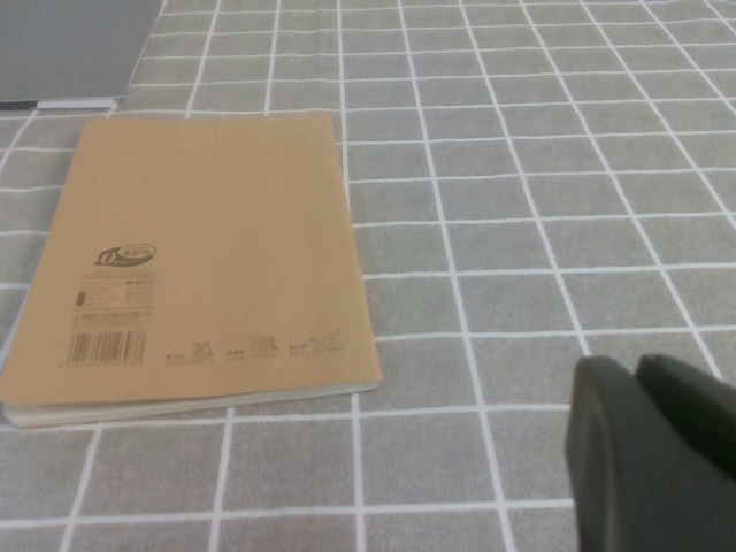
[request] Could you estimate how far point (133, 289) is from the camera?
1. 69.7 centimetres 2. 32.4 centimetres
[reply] 2
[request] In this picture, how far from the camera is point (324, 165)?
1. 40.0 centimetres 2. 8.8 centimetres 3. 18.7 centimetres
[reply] 1
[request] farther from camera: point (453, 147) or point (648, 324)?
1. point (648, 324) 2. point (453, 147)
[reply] 2
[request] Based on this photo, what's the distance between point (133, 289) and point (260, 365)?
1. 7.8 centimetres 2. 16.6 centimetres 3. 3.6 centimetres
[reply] 1
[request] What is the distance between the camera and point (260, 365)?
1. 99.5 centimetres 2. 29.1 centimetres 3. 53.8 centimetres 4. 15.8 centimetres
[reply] 2
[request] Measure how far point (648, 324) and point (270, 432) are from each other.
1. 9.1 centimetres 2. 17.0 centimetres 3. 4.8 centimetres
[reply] 2
